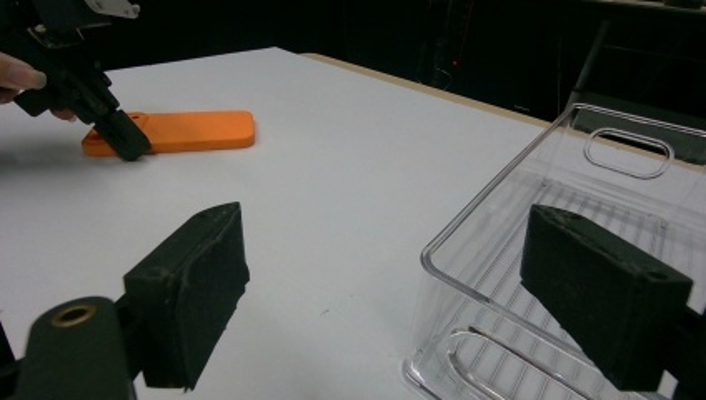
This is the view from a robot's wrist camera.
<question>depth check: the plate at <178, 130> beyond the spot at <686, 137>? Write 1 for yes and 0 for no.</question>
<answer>1</answer>
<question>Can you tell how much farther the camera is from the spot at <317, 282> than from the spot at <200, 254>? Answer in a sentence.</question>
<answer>From the camera, the spot at <317, 282> is more distant than the spot at <200, 254> by 0.149 m.</answer>
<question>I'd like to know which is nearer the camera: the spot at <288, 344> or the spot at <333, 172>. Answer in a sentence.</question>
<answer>Looking at the spot at <288, 344> and the spot at <333, 172>, the camera sits closer to the spot at <288, 344>.</answer>
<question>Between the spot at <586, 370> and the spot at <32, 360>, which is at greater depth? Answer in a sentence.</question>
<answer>From the camera's viewpoint, the farther of the spot at <586, 370> and the spot at <32, 360> is the spot at <586, 370>.</answer>
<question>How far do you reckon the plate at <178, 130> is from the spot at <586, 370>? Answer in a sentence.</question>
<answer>The vector from the plate at <178, 130> to the spot at <586, 370> has a length of 0.362 m.</answer>
